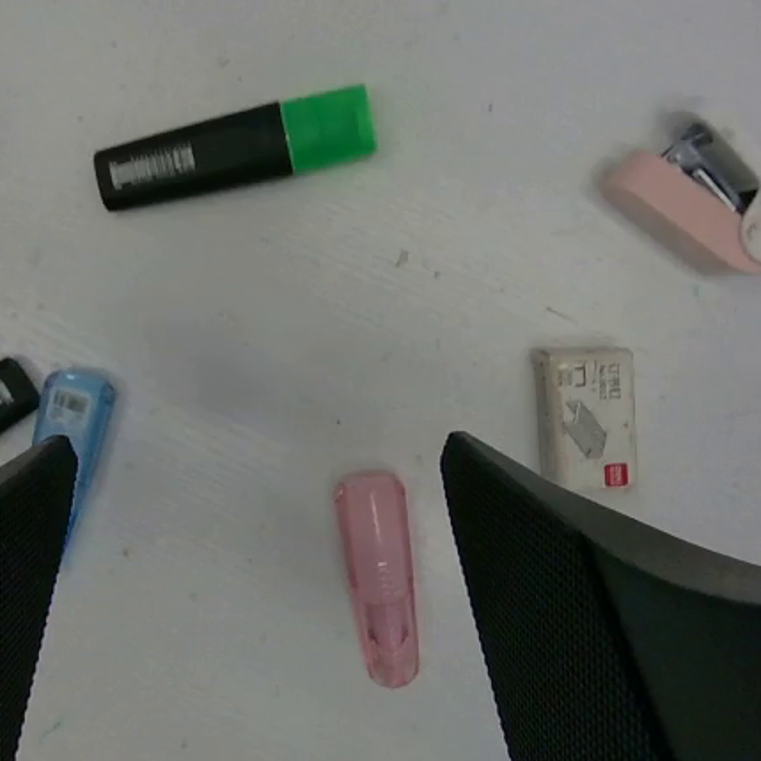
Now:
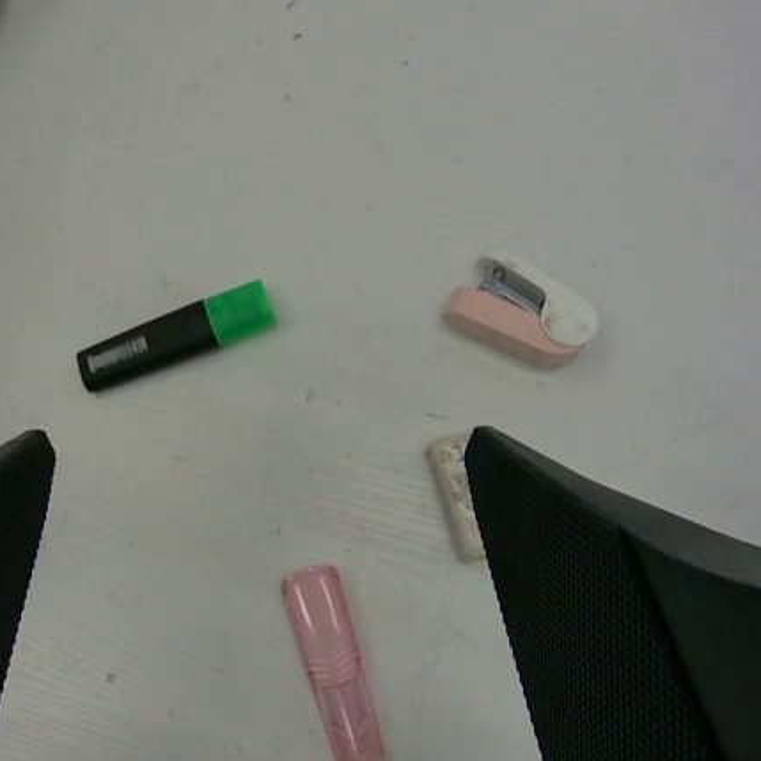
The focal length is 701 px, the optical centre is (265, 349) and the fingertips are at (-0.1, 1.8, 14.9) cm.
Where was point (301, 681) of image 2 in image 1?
[342, 584]
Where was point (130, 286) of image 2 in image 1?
[172, 57]
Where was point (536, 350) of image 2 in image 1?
[718, 260]
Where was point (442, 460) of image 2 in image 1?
[560, 381]
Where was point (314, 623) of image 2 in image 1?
[366, 537]
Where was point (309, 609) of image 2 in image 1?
[362, 521]
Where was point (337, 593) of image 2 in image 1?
[398, 509]
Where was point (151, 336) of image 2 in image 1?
[201, 147]
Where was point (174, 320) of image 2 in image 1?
[236, 127]
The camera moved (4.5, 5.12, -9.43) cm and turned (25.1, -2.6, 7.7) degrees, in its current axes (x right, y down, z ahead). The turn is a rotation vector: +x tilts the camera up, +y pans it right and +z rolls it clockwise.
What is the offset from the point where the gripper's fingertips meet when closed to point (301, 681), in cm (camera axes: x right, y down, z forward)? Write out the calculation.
Match in image 1: (342, 584)
Lens distortion: small
Corrected for the turn = (342, 584) rotated by (-25.1, 2.6, -7.7) degrees = (469, 999)
Parallax in y = 999 - 681 = 318 px
Pixels from centre = 999 - 349 = 650 px
Depth = (focal length · move down - pixels from centre · move ahead) / parallax = (701 · 5.12 - 650 · (-9.43)) / 318 = (3589.12 - (-6129.5)) / 318 = 9718.62 / 318 = 30.6 cm
Right of the camera = (x - centre x) · depth / focal length = (301 - 265) · 30.6 / 701 = 1.6 cm
Down from the camera = (y - centre y) · depth / focal length = (681 - 349) · 30.6 / 701 = 14.5 cm
Offset = (right, down, depth) - fingertips = (1.6, 14.5, 30.6) - (-0.1, 1.8, 14.9) = (1.7, 12.7, 15.7) cm
If I closed now, would that point be between the fingertips? no
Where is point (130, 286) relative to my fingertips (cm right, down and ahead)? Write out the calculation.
Match in image 1: (172, 57)
Lens distortion: small
Corrected for the turn = (172, 57) rotated by (-25.1, 2.6, -7.7) degrees = (195, 391)
Parallax in y = 391 - 286 = 105 px
Pixels from centre = 391 - 349 = 42 px
Depth = (focal length · move down - pixels from centre · move ahead) / parallax = (701 · 5.12 - 42 · (-9.43)) / 105 = (3589.12 - (-396.06)) / 105 = 3985.18 / 105 = 38.0 cm
Right of the camera = (x - centre x) · depth / focal length = (130 - 265) · 38.0 / 701 = -7.3 cm
Down from the camera = (y - centre y) · depth / focal length = (286 - 349) · 38.0 / 701 = -3.4 cm
Offset = (right, down, depth) - fingertips = (-7.3, -3.4, 38.0) - (-0.1, 1.8, 14.9) = (-7.2, -5.2, 23.1) cm
If I closed now, would that point be between the fingertips? no
